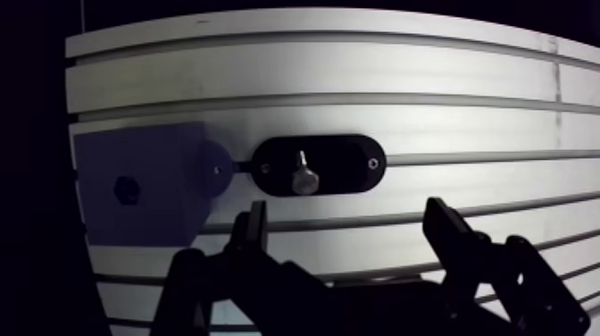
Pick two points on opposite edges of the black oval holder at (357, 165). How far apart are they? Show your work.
Real size ≈ 10.5 cm
Edge pixels: (248, 167), (386, 163)
Size in the image = sqrt((386 - 248)^2 + (167 - 163)^2) = 138 px
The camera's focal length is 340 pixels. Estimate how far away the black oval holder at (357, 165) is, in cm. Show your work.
Depth = focal length * real size / size in the image = 340 * 10.5 / 138 = 25.9 cm
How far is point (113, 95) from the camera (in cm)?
25.3
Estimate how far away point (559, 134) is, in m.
0.269
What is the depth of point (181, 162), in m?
0.196
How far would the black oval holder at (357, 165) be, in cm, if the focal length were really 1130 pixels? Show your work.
Depth = focal length * real size / size in the image = 1130 * 10.5 / 138 = 86.0 cm
